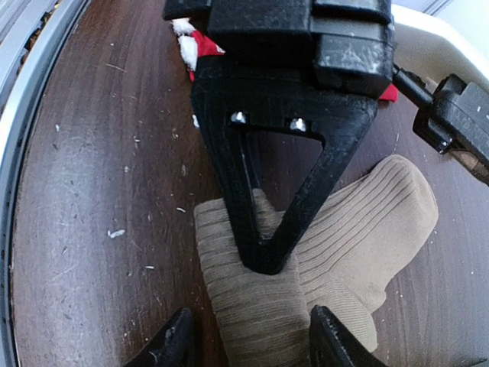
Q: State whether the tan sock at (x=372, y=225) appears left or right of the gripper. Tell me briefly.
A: Pretty sure it's right.
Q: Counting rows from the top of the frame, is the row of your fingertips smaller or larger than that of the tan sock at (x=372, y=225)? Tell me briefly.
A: The row number is larger for the fingertips.
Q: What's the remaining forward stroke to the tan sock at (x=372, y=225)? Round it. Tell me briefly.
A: Something like 7 centimeters.
